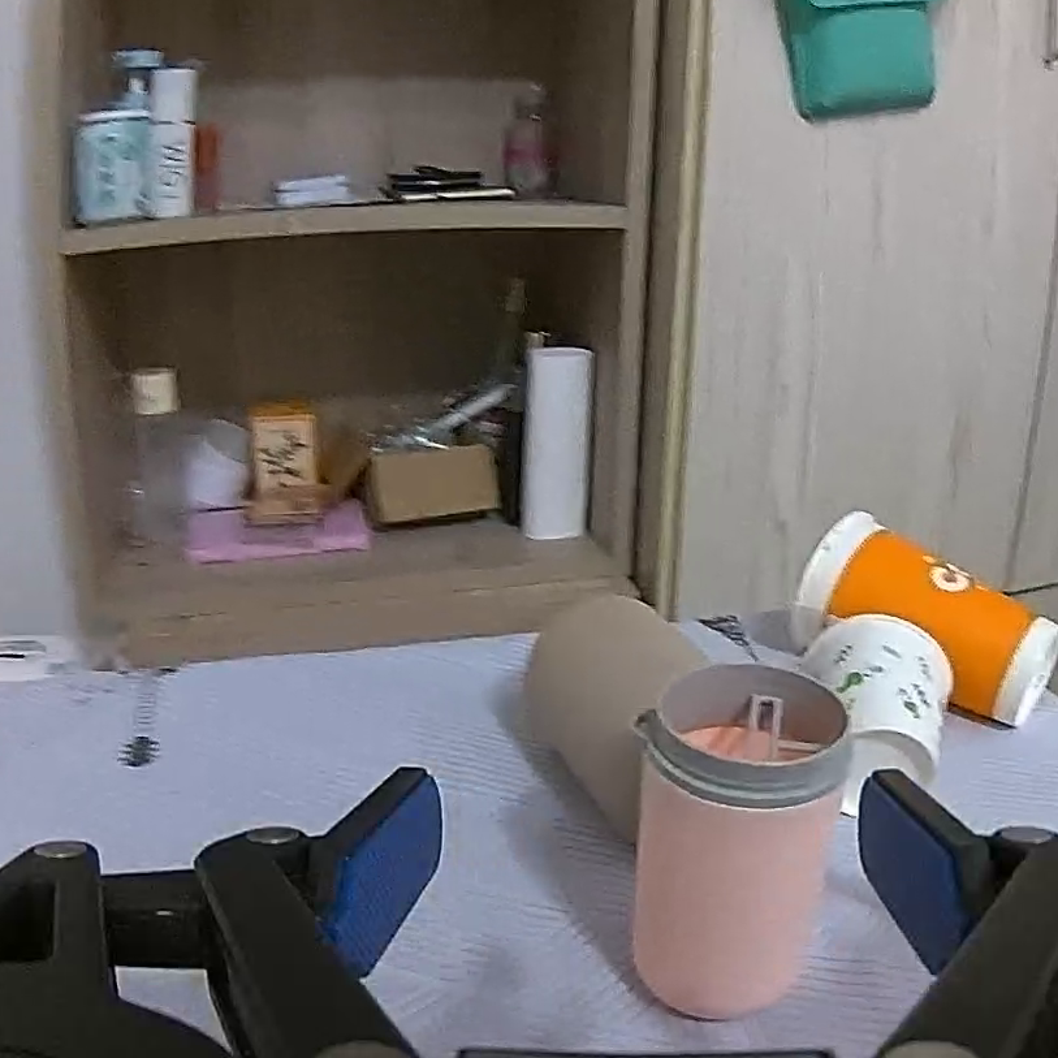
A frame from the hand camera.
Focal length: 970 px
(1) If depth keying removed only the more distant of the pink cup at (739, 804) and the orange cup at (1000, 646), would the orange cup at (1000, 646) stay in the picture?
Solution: no
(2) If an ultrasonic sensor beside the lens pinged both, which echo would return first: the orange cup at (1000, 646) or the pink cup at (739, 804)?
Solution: the pink cup
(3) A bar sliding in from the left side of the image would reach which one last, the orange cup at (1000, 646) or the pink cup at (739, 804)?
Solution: the orange cup
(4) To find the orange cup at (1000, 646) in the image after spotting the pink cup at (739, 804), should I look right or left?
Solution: right
